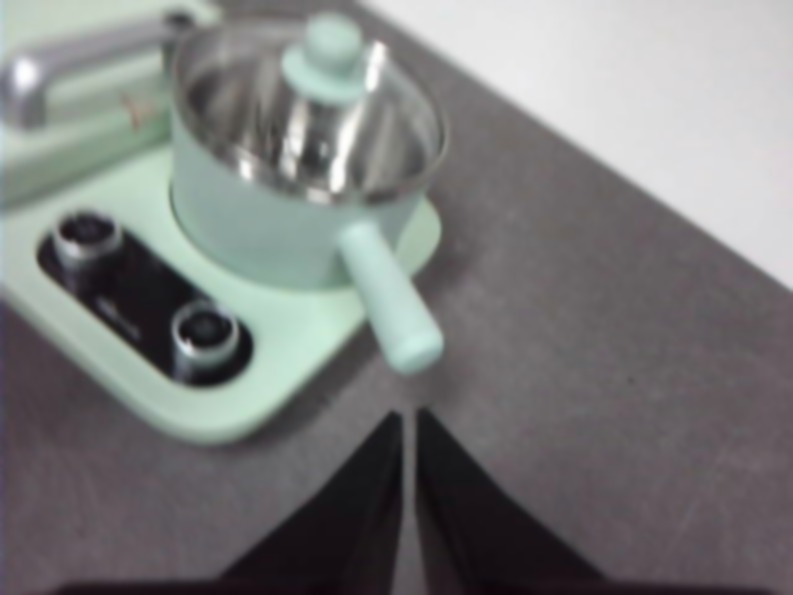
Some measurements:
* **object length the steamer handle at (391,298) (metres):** 0.088
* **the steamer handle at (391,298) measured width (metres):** 0.028
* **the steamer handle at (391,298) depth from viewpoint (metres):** 0.288
